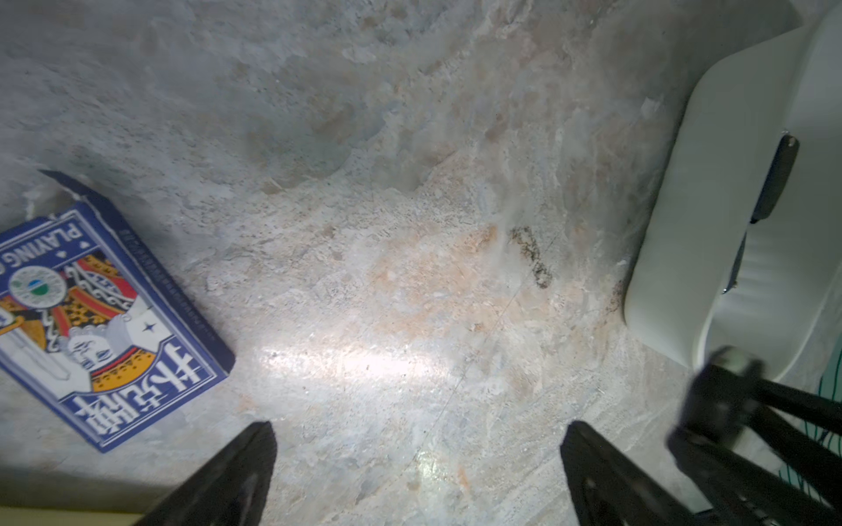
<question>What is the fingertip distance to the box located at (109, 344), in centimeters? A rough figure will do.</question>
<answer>13</answer>
